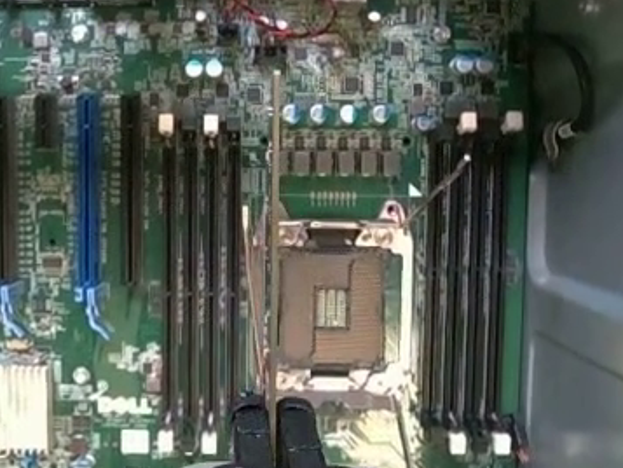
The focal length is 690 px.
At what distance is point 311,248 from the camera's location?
32.9cm

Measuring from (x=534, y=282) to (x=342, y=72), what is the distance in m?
0.132

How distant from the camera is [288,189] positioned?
0.328 metres

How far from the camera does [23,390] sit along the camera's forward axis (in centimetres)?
31.5

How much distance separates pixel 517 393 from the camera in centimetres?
34.4

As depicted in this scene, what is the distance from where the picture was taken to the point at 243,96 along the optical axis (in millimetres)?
323

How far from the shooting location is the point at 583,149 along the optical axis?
0.293m

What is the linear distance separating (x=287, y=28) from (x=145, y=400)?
0.625 ft

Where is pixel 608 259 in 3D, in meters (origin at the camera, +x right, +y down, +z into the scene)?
(0.108, 0.009, 0.270)

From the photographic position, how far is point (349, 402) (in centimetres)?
33.0

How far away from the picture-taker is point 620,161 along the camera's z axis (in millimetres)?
262

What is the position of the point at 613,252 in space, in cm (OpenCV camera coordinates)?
(10.8, 0.6, 26.6)

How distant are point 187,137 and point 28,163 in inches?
3.13

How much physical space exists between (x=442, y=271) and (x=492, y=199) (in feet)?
0.134

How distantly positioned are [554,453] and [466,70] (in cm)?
17.3

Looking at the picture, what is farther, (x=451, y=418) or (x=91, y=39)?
(x=451, y=418)

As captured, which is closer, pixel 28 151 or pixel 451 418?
pixel 28 151

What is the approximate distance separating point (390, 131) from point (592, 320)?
0.388 ft

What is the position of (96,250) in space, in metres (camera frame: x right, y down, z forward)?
(-0.102, 0.008, 0.318)

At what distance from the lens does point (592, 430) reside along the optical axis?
0.281 meters
